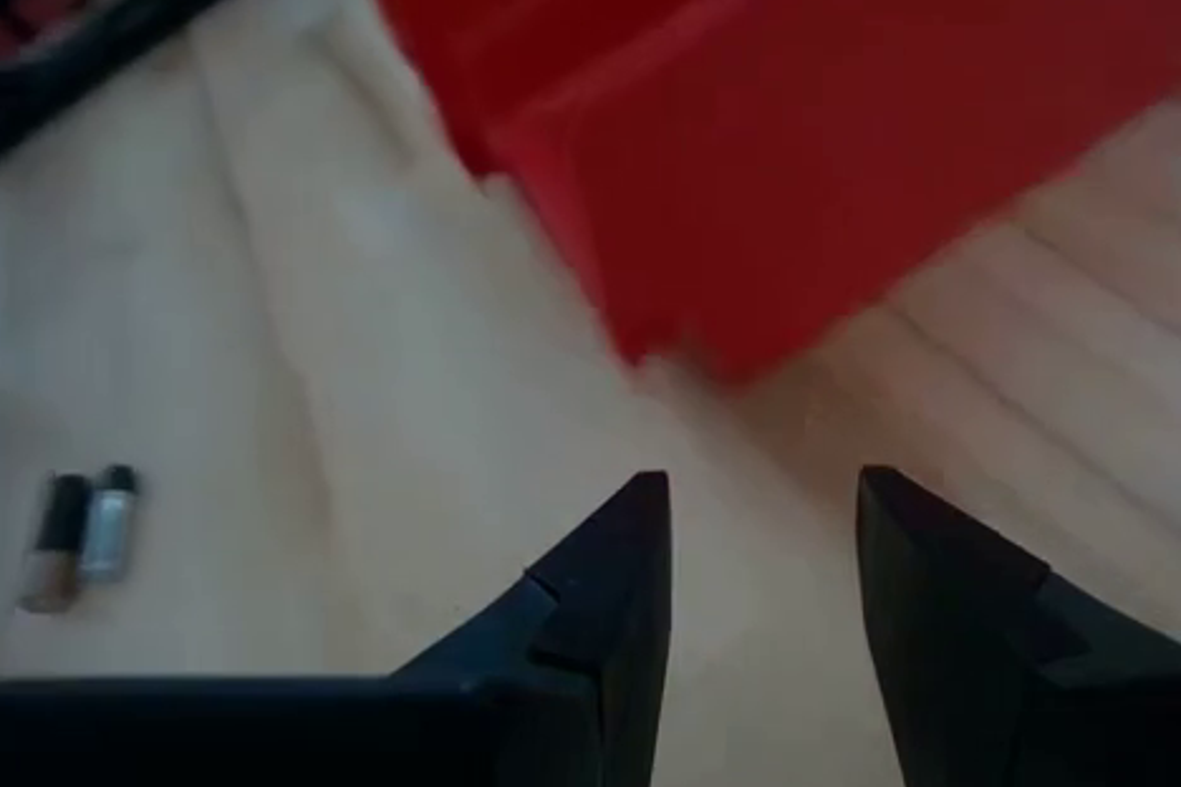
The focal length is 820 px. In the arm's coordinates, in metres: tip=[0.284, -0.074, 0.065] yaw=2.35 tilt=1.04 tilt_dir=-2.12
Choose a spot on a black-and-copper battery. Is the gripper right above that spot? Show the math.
Black-and-copper battery: pixel (59, 543)
Spot straight below the gripper: (864, 660)
Gap right in the picture ≈ -0.255 m
Gap up in the picture ≈ 0.062 m
Picture right, in the arm's axes = (cos(yaw), sin(yaw)) = (cos(2.35), sin(2.35)) = (-0.703, 0.711)
Picture up, in the arm's axes = (-sin(yaw), cos(yaw)) = (-0.711, -0.703)
Move = gap right · picture right + gap up · picture up = -0.255 · (-0.703, 0.711) + 0.062 · (-0.711, -0.703) = (0.135, -0.225) m
Goal = tip + move = (0.284, -0.074) + (0.135, -0.225) = (0.419, -0.299) m
Length of the move = √(0.135² + (-0.225)²) = 0.262 m
Lined up (within 0.02 m)? 0.262 ≥ 0.02, so no
